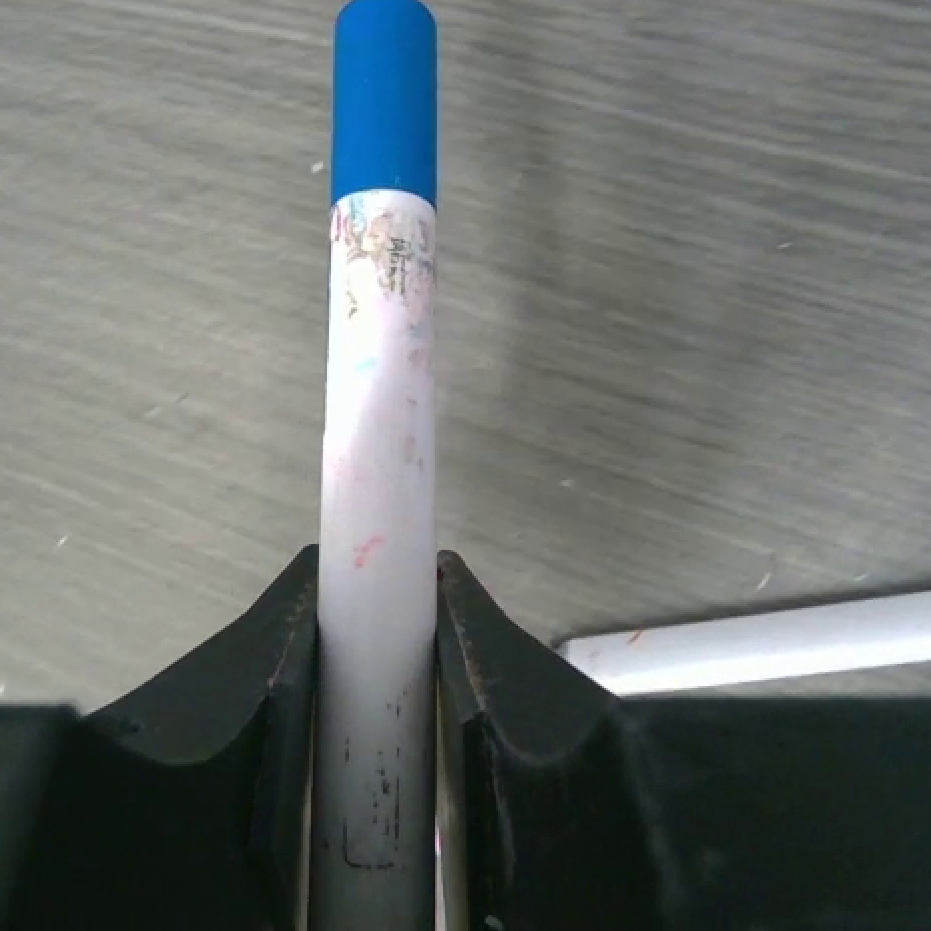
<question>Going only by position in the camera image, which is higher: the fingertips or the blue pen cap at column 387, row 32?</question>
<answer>The blue pen cap at column 387, row 32.</answer>
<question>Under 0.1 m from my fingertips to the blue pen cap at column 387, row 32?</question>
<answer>Yes.</answer>
